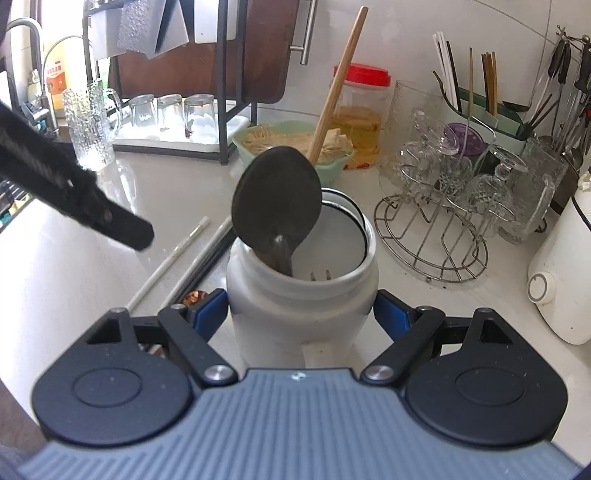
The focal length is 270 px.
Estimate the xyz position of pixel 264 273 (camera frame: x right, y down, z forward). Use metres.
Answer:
(-0.013, 0.017, 0.102)

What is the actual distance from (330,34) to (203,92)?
24.9cm

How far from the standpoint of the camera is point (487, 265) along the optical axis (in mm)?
294

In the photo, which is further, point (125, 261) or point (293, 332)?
point (125, 261)

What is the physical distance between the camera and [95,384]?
4.0 centimetres

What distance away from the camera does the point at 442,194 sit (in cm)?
32.3

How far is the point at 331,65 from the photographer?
0.430 m

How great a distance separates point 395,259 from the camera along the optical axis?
0.972 feet

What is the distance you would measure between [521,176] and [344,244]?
0.306 m

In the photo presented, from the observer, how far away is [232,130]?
496mm

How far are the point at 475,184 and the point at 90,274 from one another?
477 mm

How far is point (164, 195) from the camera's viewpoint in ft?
1.132

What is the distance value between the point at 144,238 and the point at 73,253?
0.731 ft

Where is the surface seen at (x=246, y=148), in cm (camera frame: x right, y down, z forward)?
(-7.0, -10.5, 35.1)

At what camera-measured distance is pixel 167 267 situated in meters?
0.257

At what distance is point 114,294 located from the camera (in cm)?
22.4

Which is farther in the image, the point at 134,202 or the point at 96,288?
the point at 134,202

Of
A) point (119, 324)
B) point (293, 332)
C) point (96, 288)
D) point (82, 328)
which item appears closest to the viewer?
point (119, 324)

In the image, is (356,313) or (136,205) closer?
(356,313)

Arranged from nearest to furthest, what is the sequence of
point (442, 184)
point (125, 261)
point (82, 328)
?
point (82, 328) < point (125, 261) < point (442, 184)

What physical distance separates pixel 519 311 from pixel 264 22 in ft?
1.848

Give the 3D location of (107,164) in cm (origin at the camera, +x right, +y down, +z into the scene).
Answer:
(-34.9, -11.3, 39.9)

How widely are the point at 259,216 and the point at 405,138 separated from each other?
37.3 centimetres
